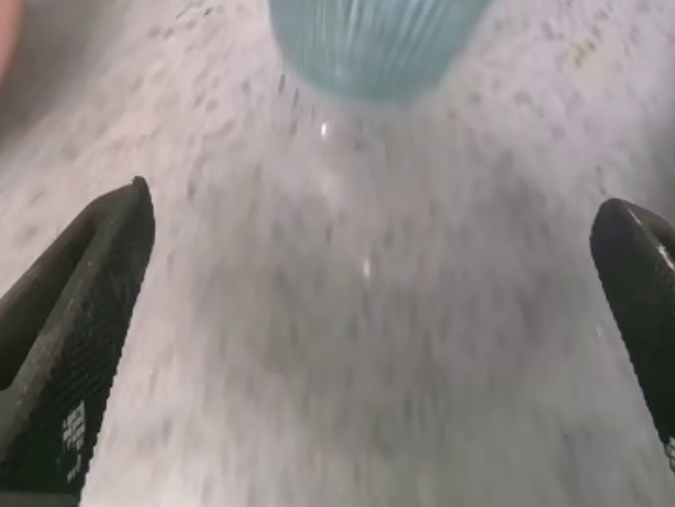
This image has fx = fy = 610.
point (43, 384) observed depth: 8 cm
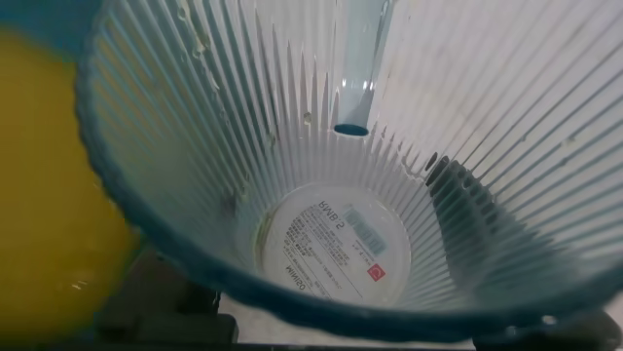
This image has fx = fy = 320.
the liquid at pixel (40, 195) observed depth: 17 cm
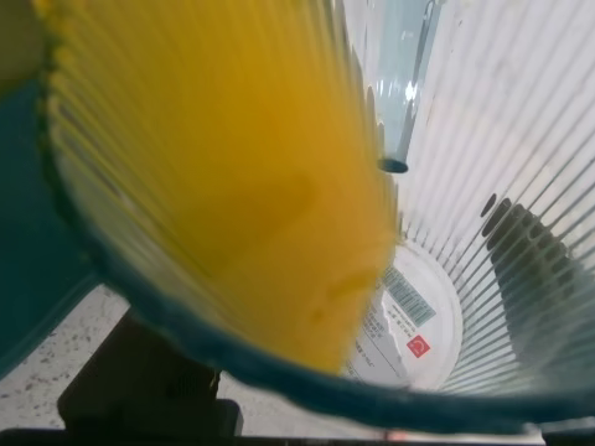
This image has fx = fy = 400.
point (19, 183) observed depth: 13 cm
